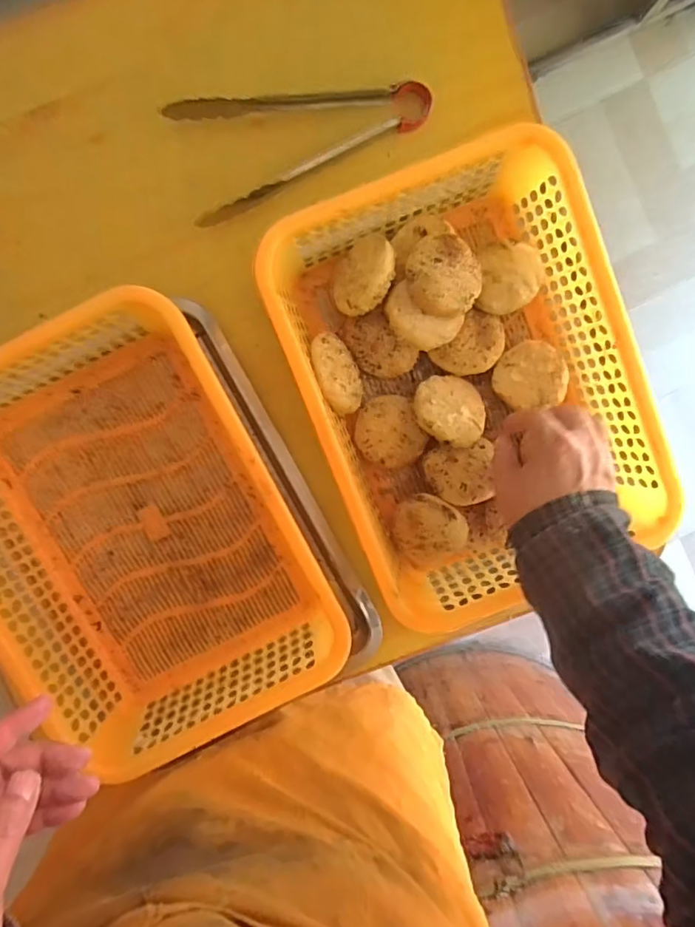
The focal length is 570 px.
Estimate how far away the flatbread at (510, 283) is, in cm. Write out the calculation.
Endpoints: (510, 243), (510, 314)
Real size: about 6.2 cm
Size in the image = 314 - 243 = 71 px
Depth = focal length * real size / size in the image = 570 * 6.2 / 71 = 49.8 cm
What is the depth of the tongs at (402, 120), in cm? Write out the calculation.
Endpoints: (162, 114), (432, 97)
Real size: about 23.5 cm
Size in the image = sqrt((432 - 162)^2 + (114 - 97)^2) = 271 px
Depth = focal length * real size / size in the image = 570 * 23.5 / 271 = 49.4 cm
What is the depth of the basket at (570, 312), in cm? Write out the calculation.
Endpoints: (353, 188), (522, 609)
Real size: about 38.7 cm
Size in the image = sqrt((522 - 353)^2 + (609 - 188)^2) = 454 px
Depth = focal length * real size / size in the image = 570 * 38.7 / 454 = 48.6 cm
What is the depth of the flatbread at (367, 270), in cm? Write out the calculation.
Endpoints: (384, 235), (344, 315)
Real size: about 7.5 cm
Size in the image = sqrt((384 - 344)^2 + (315 - 235)^2) = 89 px
Depth = focal length * real size / size in the image = 570 * 7.5 / 89 = 48.0 cm
